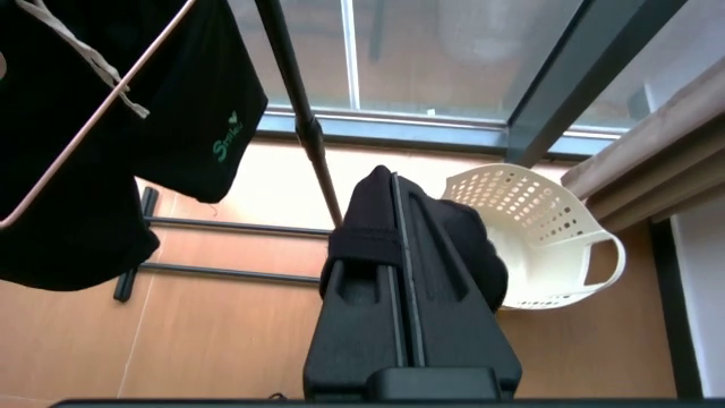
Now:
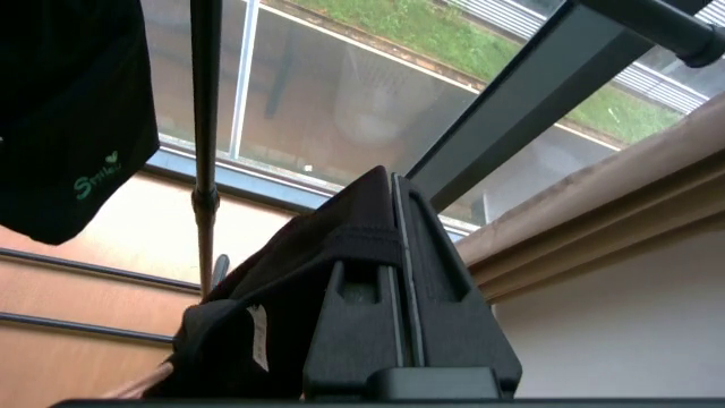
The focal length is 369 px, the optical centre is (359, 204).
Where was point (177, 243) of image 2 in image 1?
[315, 198]
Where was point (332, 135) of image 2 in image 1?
[442, 62]
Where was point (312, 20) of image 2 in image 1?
out of view
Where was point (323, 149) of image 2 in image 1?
[435, 80]
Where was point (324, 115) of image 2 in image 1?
[429, 41]
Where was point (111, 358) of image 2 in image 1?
[281, 299]
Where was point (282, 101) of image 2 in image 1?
[383, 39]
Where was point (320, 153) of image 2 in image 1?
[432, 86]
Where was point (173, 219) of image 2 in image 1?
[308, 178]
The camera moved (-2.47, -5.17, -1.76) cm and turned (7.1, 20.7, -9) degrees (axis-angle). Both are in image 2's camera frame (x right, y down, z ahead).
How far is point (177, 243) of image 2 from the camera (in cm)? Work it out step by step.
Same point in image 1: (315, 198)
Lens distortion: small
Corrected for the turn = (315, 198) rotated by (-7.1, -20.7, 9) degrees = (165, 227)
Parallax in y = 227 - 243 = -16 px
Pixels from centre = 227 - 204 = 23 px
Depth = (focal length × move down - pixels from centre × move ahead) / parallax = (369 × (-5.17) - 23 × (-1.76)) / (-16) = (-1907.73 - (-40.48)) / (-16) = -1867.25 / (-16) = 116.7 cm
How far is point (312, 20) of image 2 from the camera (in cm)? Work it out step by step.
Same point in image 1: out of view, so can't triangulate
Estimated depth ≈ 85.3 cm
